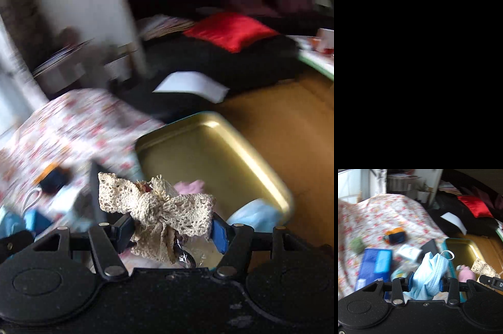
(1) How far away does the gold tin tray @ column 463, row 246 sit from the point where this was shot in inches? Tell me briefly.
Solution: Around 17.4 inches.
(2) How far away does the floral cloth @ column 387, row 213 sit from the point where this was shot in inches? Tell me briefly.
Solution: Around 18.9 inches.
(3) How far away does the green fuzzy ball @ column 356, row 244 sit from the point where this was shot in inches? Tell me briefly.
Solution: Around 10.8 inches.
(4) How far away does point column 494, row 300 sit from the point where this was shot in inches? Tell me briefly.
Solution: Around 1.8 inches.
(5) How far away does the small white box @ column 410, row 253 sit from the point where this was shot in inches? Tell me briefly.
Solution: Around 11.9 inches.
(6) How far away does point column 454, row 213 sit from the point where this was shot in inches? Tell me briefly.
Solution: Around 34.2 inches.
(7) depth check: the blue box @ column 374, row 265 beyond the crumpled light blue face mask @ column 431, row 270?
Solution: Yes
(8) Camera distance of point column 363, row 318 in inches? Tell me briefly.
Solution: About 1.5 inches from the camera.
